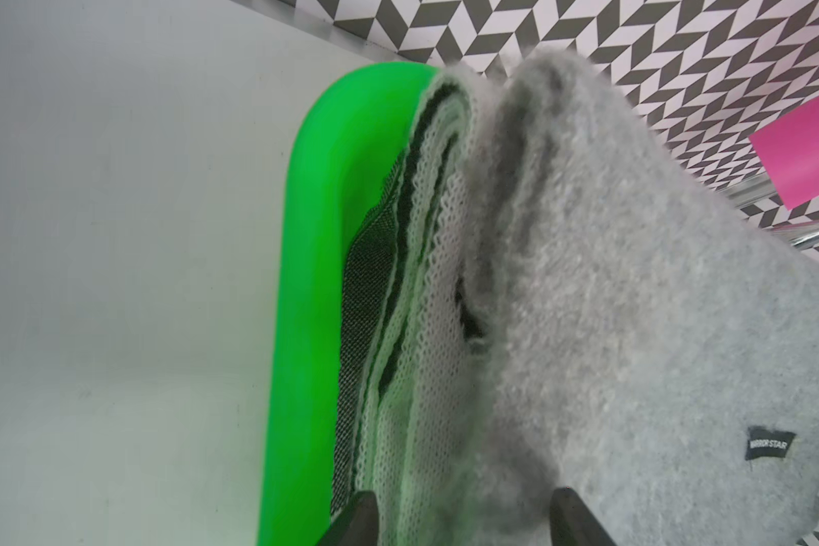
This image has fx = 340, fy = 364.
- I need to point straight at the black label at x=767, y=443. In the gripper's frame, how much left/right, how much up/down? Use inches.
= right: 8.2, down: 3.5
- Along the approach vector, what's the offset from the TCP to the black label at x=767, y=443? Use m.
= 0.084
